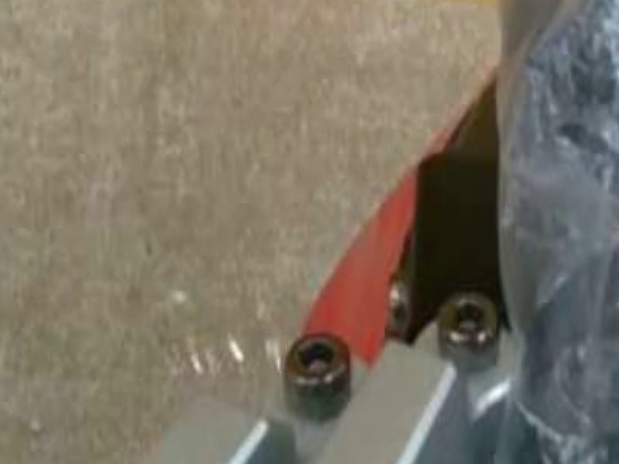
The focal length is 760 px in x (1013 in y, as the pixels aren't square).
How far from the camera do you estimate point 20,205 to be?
1.664ft

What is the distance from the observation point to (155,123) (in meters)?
0.555

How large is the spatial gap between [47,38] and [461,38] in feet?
1.132

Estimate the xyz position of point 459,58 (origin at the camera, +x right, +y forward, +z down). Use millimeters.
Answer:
(137, 674, -119)

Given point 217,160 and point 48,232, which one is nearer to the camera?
point 48,232

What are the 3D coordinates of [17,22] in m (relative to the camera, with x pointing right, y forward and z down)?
(-0.195, 0.555, -0.109)

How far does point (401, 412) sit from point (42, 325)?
43.4 cm

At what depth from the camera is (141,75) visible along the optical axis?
0.566 metres

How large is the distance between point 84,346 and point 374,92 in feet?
0.876

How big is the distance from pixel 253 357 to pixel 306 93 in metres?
0.172

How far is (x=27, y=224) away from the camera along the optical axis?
50.4 cm

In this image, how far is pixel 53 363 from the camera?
0.476 meters

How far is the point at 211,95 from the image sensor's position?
0.577 metres

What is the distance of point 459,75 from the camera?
667 mm

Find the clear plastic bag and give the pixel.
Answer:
[599,95]

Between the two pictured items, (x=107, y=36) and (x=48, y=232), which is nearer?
(x=48, y=232)

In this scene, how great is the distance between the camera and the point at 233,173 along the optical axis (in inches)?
21.93
